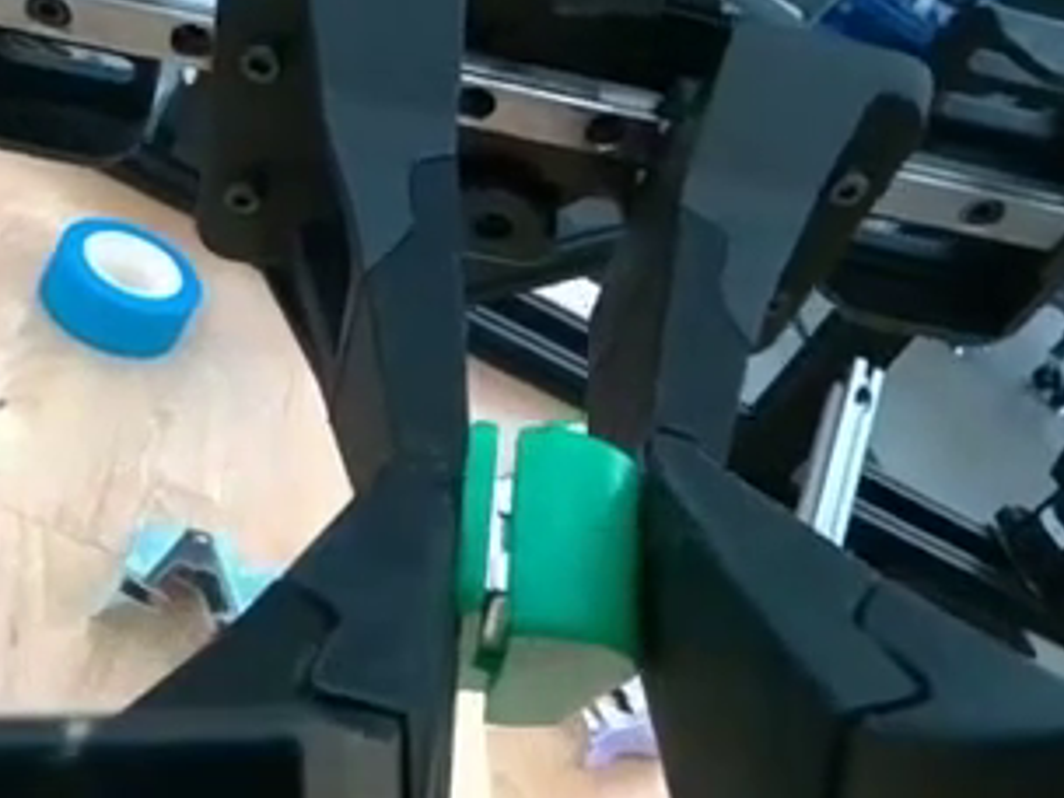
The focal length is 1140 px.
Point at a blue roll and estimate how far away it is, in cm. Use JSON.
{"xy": [120, 285], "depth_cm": 45.1}
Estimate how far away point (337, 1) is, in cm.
13.7
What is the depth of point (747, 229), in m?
0.140
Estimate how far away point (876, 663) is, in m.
0.064
